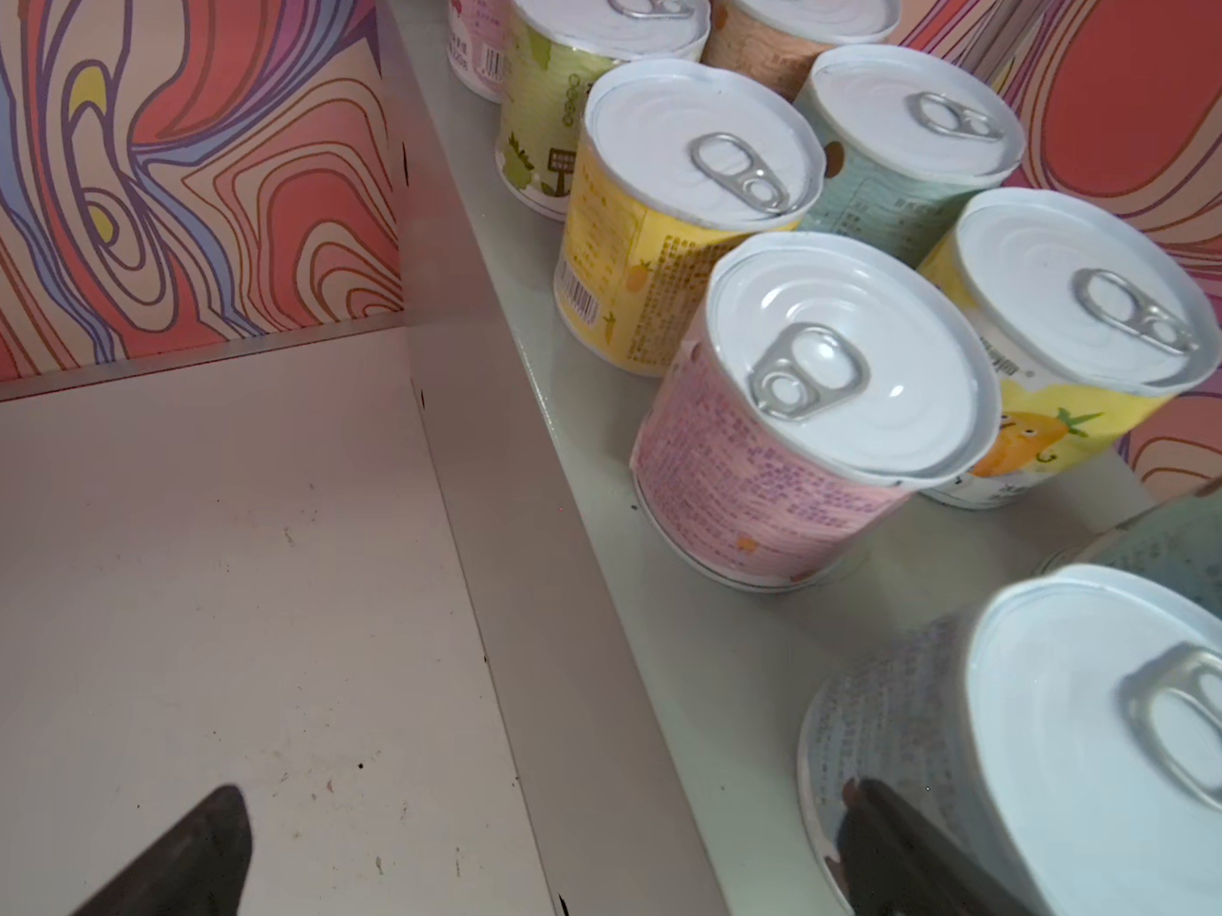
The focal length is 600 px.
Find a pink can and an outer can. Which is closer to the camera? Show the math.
Pink can: at (478, 1), depth ~ 25.5 cm
Outer can: at (921, 137), depth ~ 19.8 cm
Comparison: 19.8 < 25.5
Answer: outer can
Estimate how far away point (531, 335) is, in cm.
21.7
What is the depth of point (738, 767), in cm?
15.6
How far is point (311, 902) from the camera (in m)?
0.41
